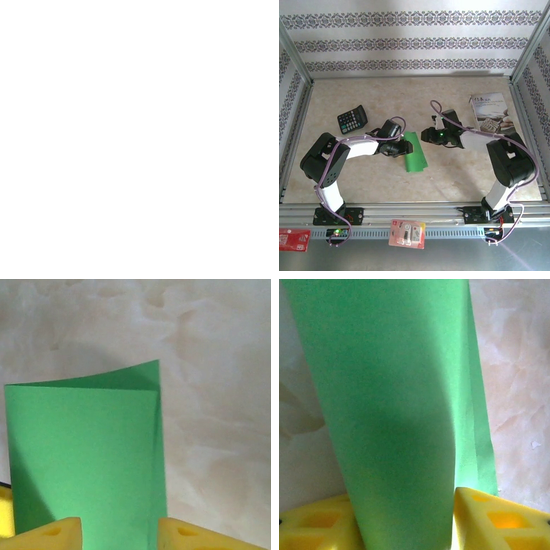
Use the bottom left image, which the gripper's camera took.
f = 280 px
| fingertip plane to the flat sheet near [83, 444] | 2 inches |
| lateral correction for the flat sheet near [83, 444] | left |
